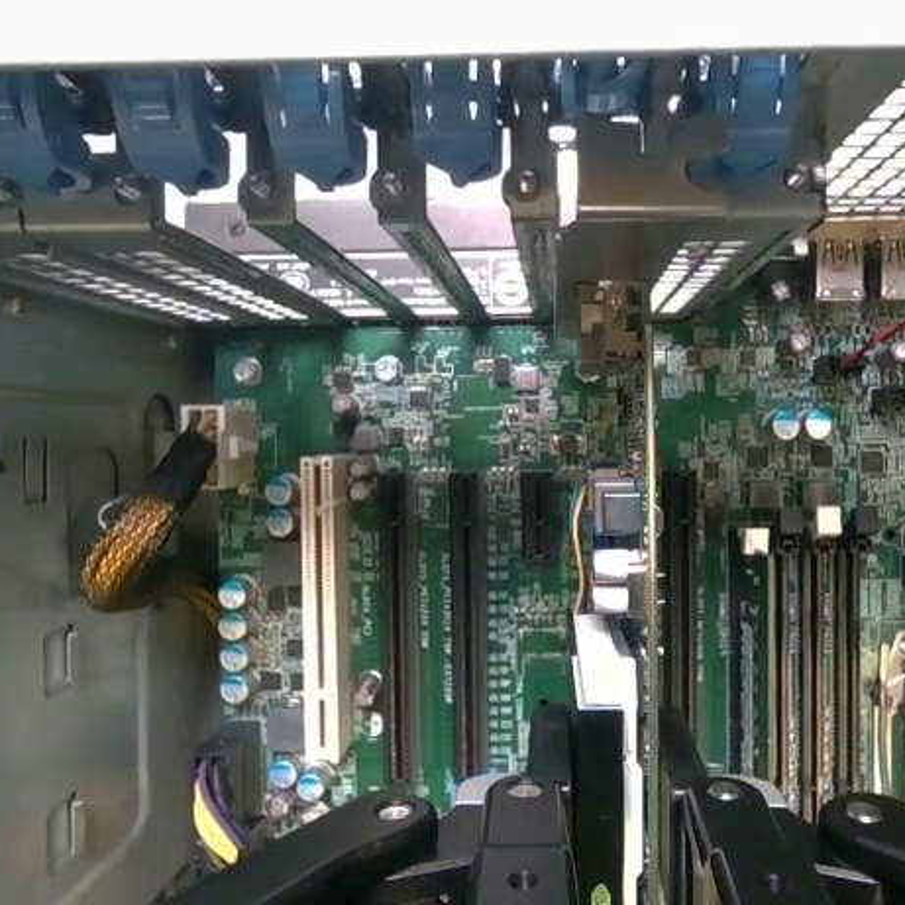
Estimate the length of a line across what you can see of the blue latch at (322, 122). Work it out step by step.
Actual span ≈ 1.2 cm
Opposite edges: (269, 136), (355, 114)
Span in pixels = √((355 - 269)² + (136 - 114)²) = 89 px
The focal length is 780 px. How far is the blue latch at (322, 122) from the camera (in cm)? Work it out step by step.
Distance = focal length · actual span / span in pixels = 780 · 1.2 / 89 = 10.5 cm
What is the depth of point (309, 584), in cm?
21.9
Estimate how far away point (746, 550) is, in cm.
20.8
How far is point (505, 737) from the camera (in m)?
0.229
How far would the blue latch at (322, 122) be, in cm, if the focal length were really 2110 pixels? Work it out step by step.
Distance = focal length · actual span / span in pixels = 2110 · 1.2 / 89 = 28.4 cm
